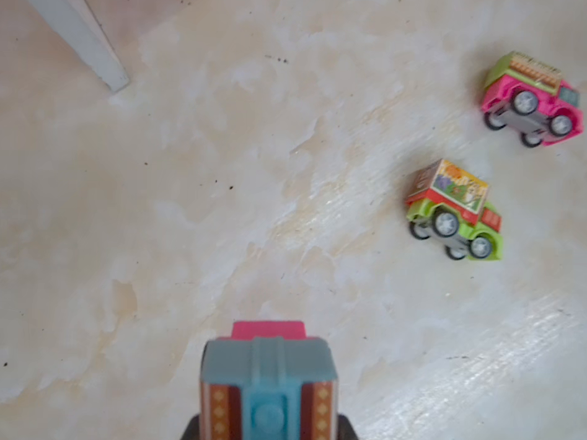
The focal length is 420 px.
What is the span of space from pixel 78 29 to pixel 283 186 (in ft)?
0.420

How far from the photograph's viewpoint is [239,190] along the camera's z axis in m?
0.243

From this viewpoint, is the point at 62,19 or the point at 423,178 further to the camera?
the point at 423,178

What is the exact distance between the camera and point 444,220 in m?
0.220

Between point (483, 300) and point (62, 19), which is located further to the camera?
point (483, 300)

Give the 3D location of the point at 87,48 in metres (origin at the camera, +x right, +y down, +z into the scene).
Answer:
(-0.097, -0.076, 0.185)

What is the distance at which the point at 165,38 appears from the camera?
0.242 metres

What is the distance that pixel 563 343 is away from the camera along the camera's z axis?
25.4 cm

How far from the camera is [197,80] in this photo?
0.797 ft

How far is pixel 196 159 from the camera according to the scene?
0.792 ft

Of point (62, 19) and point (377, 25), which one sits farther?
point (377, 25)

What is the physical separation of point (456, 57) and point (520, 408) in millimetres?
194

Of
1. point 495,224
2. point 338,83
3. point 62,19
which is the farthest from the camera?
point 338,83

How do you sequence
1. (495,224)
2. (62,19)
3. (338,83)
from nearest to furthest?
1. (62,19)
2. (495,224)
3. (338,83)

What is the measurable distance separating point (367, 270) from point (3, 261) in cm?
21.1

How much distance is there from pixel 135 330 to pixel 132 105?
123 millimetres

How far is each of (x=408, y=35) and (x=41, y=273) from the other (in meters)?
0.254

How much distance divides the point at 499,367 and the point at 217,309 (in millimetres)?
164

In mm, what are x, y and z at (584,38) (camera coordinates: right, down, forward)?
(177, -105, 260)

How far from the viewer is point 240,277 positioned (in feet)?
0.792

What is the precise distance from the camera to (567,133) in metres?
0.230

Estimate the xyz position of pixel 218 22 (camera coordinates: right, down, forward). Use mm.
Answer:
(-46, -113, 245)

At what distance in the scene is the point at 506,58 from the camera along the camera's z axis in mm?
235
